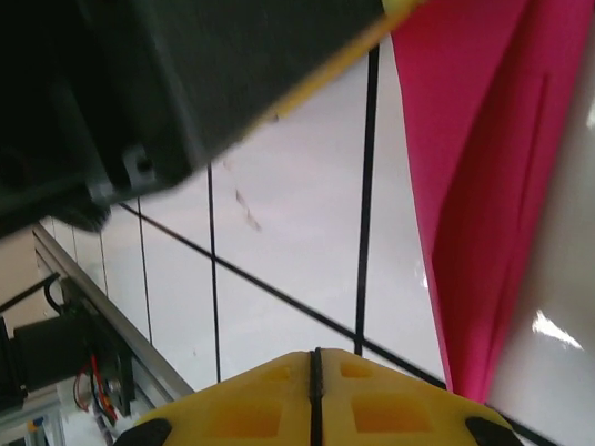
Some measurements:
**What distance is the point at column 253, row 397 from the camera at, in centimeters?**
That's 7.1cm.

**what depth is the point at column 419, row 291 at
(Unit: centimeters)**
Approximately 12.8cm.

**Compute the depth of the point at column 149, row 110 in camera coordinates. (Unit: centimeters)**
6.9cm or so.

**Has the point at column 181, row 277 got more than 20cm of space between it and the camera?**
Yes.

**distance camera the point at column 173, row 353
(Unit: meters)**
The camera is 0.293m from the point at column 173, row 353.

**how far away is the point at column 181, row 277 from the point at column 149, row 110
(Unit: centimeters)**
Close to 20.4cm.

